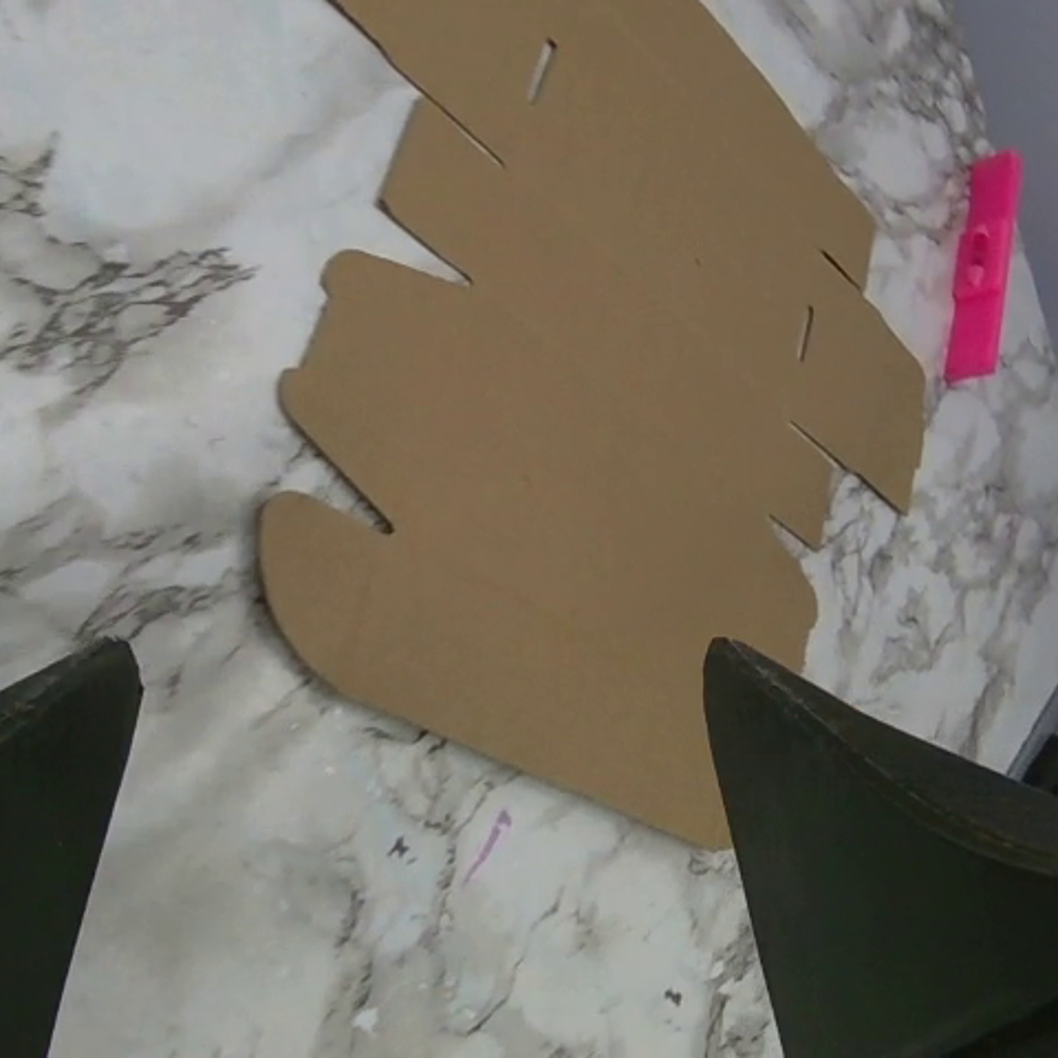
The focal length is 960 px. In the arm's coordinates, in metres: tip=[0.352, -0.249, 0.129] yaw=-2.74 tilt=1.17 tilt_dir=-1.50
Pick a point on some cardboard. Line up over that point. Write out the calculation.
Cardboard: at (580, 408)
Going straight down, the gripper lands at: (149, 683)
Gap right in the picture: about 0.150 m
Gap up in the picture: about 0.099 m
Picture right, in the arm's axes = (cos(yaw), sin(yaw)) = (cos(-2.74), sin(-2.74)) = (-0.920, -0.391)
Picture up, in the arm's axes = (-sin(yaw), cos(yaw)) = (0.391, -0.920)
Move = gap right * picture right + gap up * picture up = 0.150 * (-0.920, -0.391) + 0.099 * (0.391, -0.920) = (-0.099, -0.150) m
New position = tip + move = (0.352, -0.249) + (-0.099, -0.150) = (0.253, -0.399) m
Distance to move = sqrt((-0.099)^2 + (-0.150)^2) = 0.180 m
Lined up before moving (within 0.02 m)? 0.180 >= 0.02, so no
